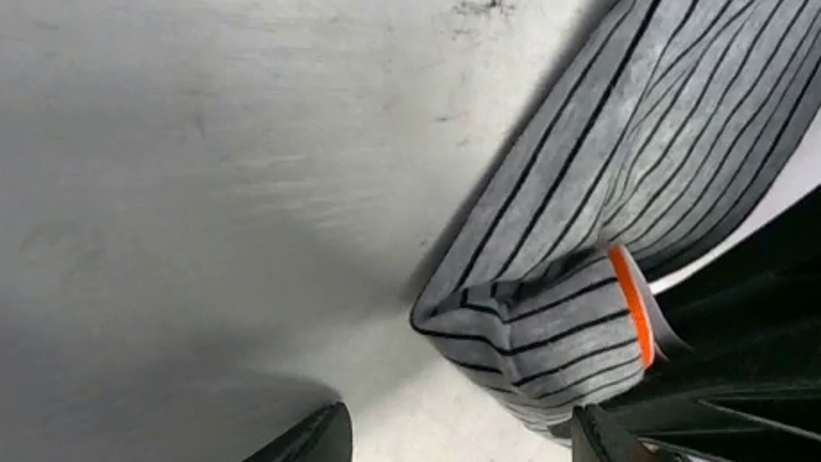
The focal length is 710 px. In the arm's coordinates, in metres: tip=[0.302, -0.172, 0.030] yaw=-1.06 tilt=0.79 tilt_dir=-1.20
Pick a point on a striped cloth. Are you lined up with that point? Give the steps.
Striped cloth: at (673, 120)
Where the gripper would land if lowered straight down: (401, 360)
Offset right in the picture ≈ 0.068 m
Offset up in the picture ≈ 0.035 m
Picture right, in the arm's axes = (cos(yaw), sin(yaw)) = (cos(-1.06), sin(-1.06)) = (0.489, -0.872)
Picture up, in the arm's axes = (-sin(yaw), cos(yaw)) = (0.872, 0.489)
Move = offset right × picture right + offset up × picture up = 0.068 × (0.489, -0.872) + 0.035 × (0.872, 0.489) = (0.064, -0.042) m
Goal = tip + move = (0.302, -0.172) + (0.064, -0.042) = (0.366, -0.214) m
Length of the move = √(0.064² + (-0.042)²) = 0.077 m
Lined up (within 0.02 m)? 0.077 ≥ 0.02, so no
